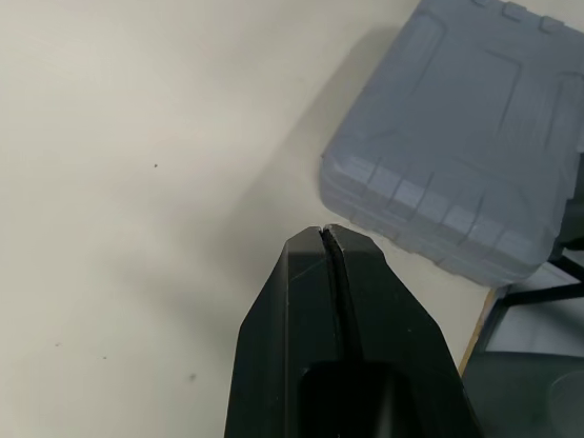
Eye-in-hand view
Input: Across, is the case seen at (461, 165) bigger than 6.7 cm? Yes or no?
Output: Yes
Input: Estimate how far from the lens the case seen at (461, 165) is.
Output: About 20.6 cm
